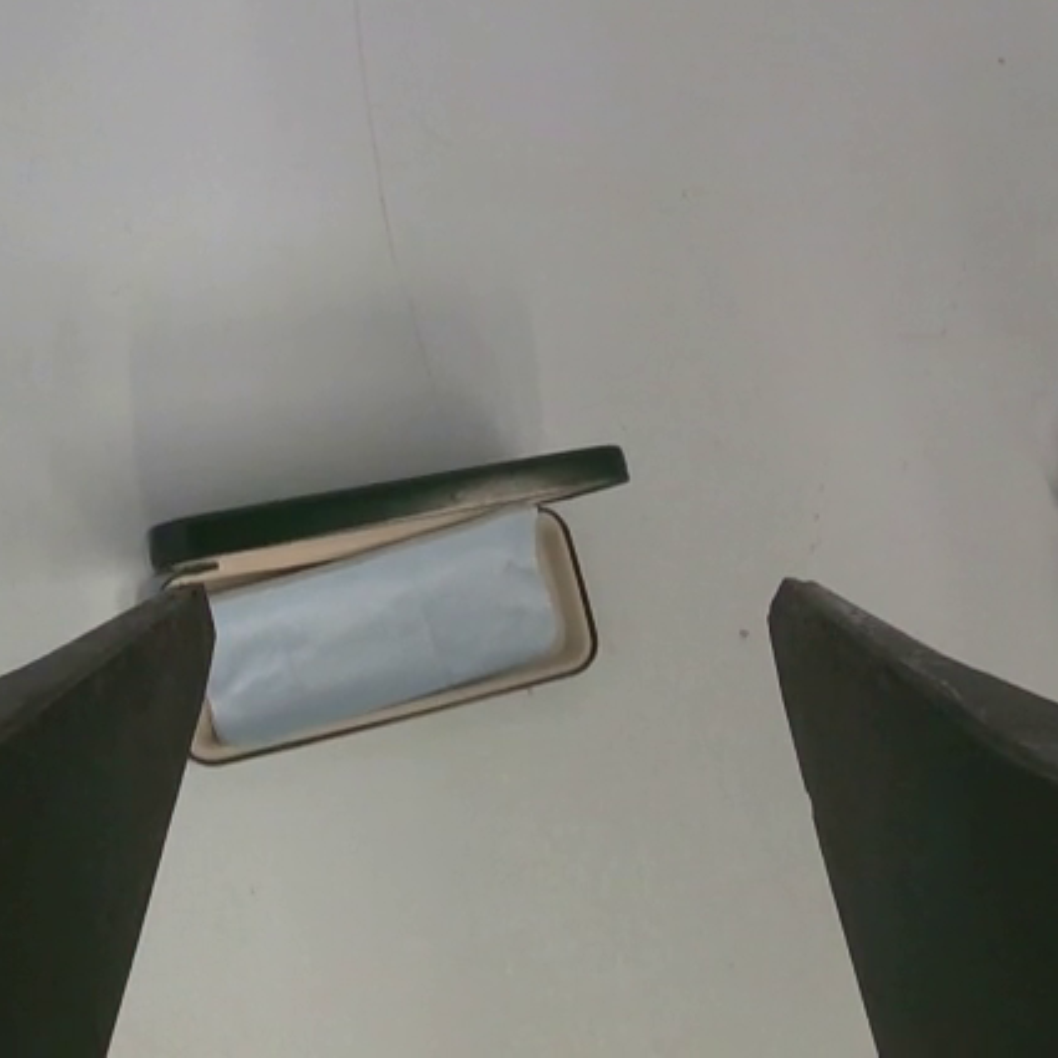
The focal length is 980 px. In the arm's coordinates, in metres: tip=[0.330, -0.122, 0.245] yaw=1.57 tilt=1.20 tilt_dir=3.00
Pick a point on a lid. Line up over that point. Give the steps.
Lid: pixel (566, 474)
Where the gripper would land: (297, 689)
Error right in the picture ~ 0.076 m
Error up in the picture ~ 0.066 m
Picture right, in the arm's axes = (cos(yaw), sin(yaw)) = (cos(1.57), sin(1.57)) = (0.001, 1.000)
Picture up, in the arm's axes = (-sin(yaw), cos(yaw)) = (-1.000, 0.001)
Move = error right * picture right + error up * picture up = 0.076 * (0.001, 1.000) + 0.066 * (-1.000, 0.001) = (-0.066, 0.076) m
Goal = tip + move = (0.330, -0.122) + (-0.066, 0.076) = (0.264, -0.046) m
Distance to move = sqrt((-0.066)**2 + 0.076**2) = 0.101 m
Lined up before the move (within 0.02 m)? 0.101 >= 0.02, so no
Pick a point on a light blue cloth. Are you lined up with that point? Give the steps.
Light blue cloth: pixel (409, 621)
Where the gripper would land: (297, 689)
Error right in the picture ~ 0.042 m
Error up in the picture ~ 0.027 m
Picture right, in the arm's axes = (cos(yaw), sin(yaw)) = (cos(1.57), sin(1.57)) = (0.001, 1.000)
Picture up, in the arm's axes = (-sin(yaw), cos(yaw)) = (-1.000, 0.001)
Move = error right * picture right + error up * picture up = 0.042 * (0.001, 1.000) + 0.027 * (-1.000, 0.001) = (-0.027, 0.042) m
Goal = tip + move = (0.330, -0.122) + (-0.027, 0.042) = (0.303, -0.080) m
Distance to move = sqrt((-0.027)**2 + 0.042**2) = 0.050 m
Lined up (within 0.02 m)? 0.050 >= 0.02, so no
